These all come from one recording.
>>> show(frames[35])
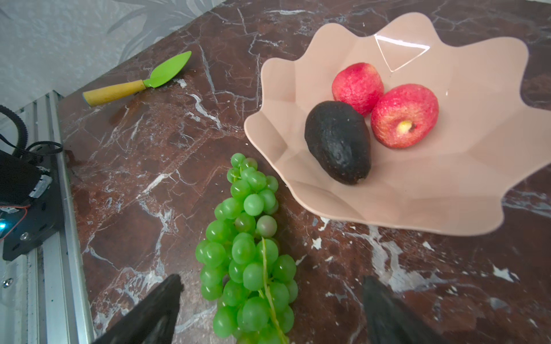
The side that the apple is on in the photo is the right.
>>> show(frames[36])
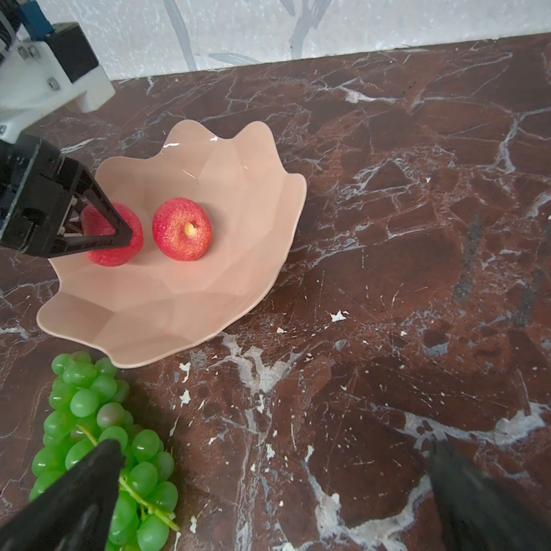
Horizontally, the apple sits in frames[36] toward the left.
